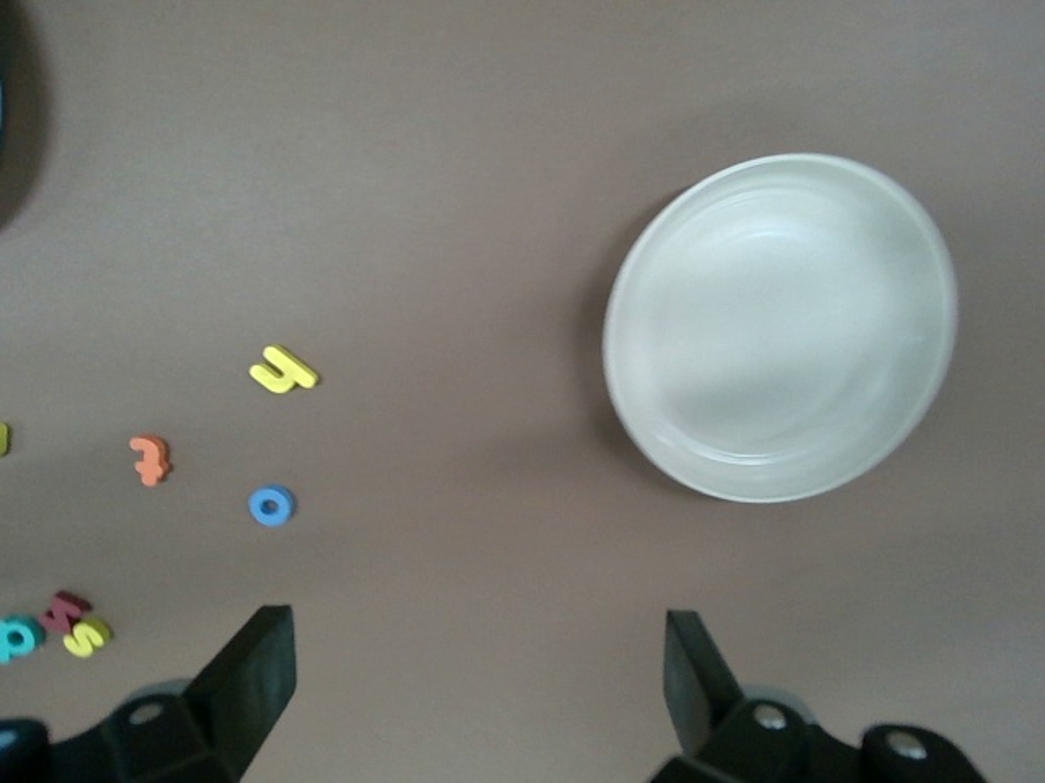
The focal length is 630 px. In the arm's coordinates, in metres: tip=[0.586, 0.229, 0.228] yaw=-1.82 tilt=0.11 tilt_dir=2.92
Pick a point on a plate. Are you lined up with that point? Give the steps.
Plate: at (781, 317)
Going straight down, the gripper lands at: (503, 407)
Error right in the picture ≈ 0.165 m
Error up in the picture ≈ 0.054 m
Picture right, in the arm's axes = (cos(yaw), sin(yaw)) = (cos(-1.82), sin(-1.82)) = (-0.247, -0.969)
Picture up, in the arm's axes = (-sin(yaw), cos(yaw)) = (0.969, -0.247)
Move = error right × picture right + error up × picture up = 0.165 × (-0.247, -0.969) + 0.054 × (0.969, -0.247) = (0.012, -0.173) m
Goal = tip + move = (0.586, 0.229) + (0.012, -0.173) = (0.598, 0.056) m
Distance to move = √(0.012² + (-0.173)²) = 0.173 m
Lined up (within 0.02 m)? 0.173 ≥ 0.02, so no
